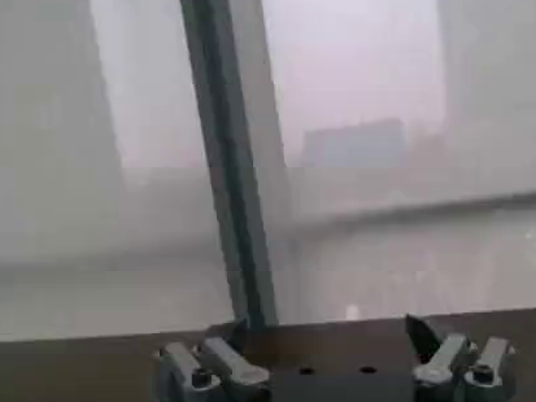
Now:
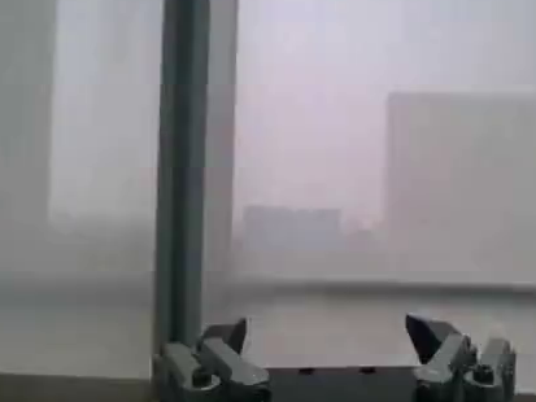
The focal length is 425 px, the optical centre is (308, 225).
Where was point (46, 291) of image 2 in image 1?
[126, 256]
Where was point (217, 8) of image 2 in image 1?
out of view
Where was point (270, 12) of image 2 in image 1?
out of view
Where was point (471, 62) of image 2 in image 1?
out of view
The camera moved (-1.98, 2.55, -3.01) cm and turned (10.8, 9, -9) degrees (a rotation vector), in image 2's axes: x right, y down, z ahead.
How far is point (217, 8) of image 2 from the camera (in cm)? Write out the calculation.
In image 1: out of view, so can't triangulate
Depth ≈ 91.0 cm
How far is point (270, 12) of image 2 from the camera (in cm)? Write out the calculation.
In image 1: out of view, so can't triangulate
Depth ≈ 90.4 cm
